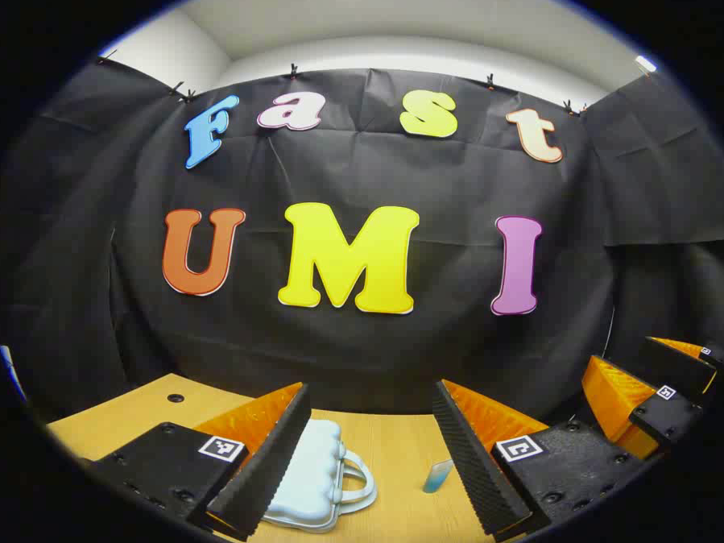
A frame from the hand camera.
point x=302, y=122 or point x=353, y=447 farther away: point x=302, y=122
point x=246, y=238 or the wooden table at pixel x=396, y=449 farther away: point x=246, y=238
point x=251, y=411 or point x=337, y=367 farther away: point x=337, y=367
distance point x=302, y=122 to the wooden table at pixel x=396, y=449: 105.0 centimeters
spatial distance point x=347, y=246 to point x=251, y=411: 53.3 centimeters
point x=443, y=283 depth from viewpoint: 59.8 centimeters
